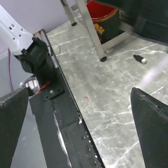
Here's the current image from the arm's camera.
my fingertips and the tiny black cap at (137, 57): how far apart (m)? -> 0.422 m
